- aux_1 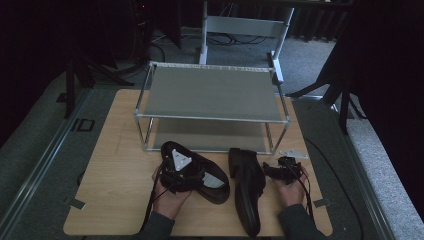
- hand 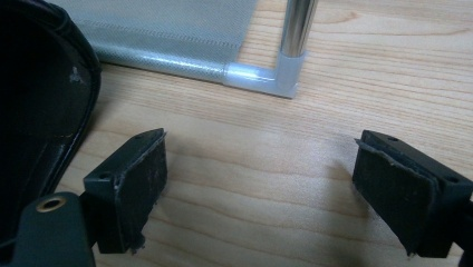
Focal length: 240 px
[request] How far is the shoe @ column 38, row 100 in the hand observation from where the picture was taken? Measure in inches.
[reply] 4.4
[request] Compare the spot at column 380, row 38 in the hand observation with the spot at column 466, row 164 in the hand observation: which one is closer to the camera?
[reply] spot at column 466, row 164 in the hand observation
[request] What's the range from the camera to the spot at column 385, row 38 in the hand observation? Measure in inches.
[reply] 5.7
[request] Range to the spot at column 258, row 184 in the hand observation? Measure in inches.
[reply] 4.1
